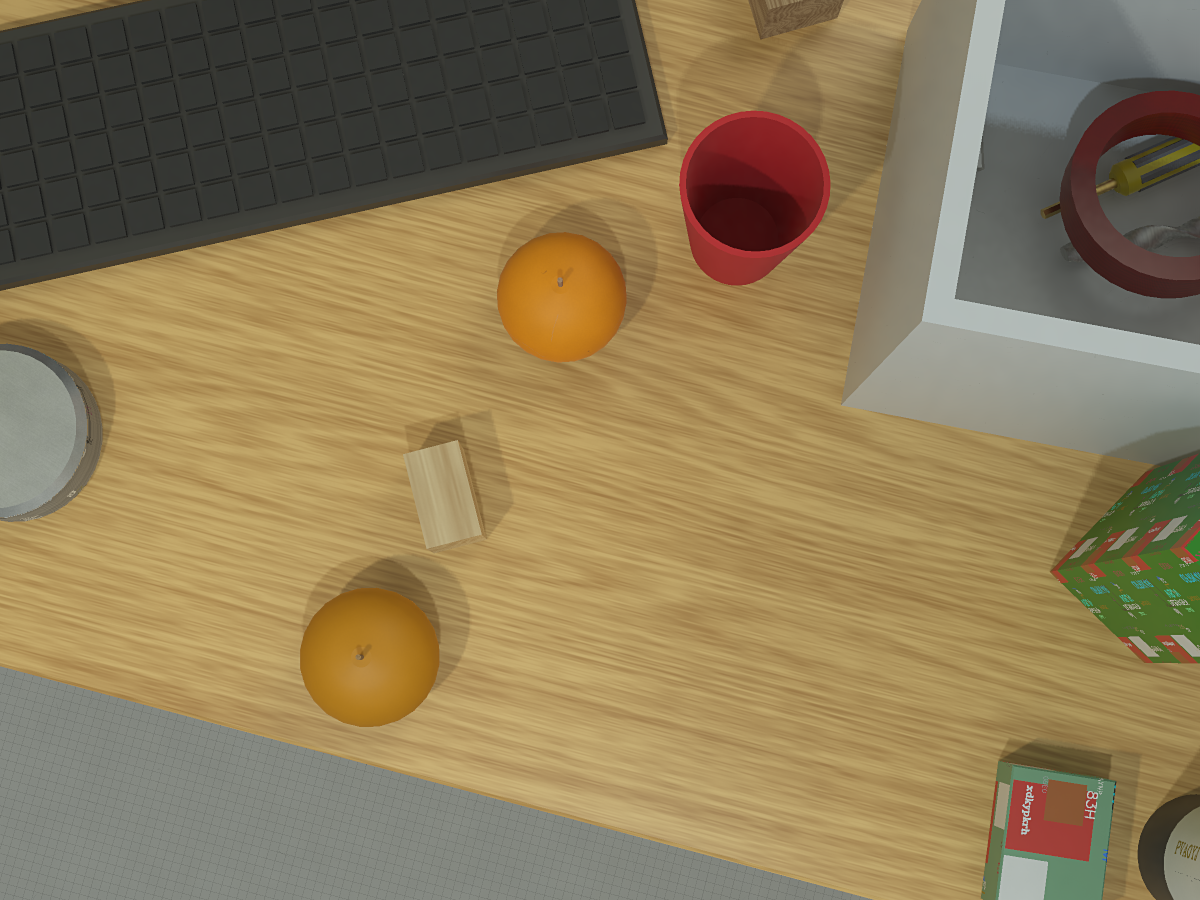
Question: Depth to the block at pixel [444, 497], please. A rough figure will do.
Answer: 33 inches

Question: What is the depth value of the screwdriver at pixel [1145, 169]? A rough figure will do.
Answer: 34 inches

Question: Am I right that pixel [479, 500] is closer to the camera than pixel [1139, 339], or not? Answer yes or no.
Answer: no

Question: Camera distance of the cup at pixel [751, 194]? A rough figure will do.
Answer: 34 inches

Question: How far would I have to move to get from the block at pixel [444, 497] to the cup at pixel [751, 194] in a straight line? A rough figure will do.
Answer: 9 inches

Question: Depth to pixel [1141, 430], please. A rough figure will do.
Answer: 31 inches

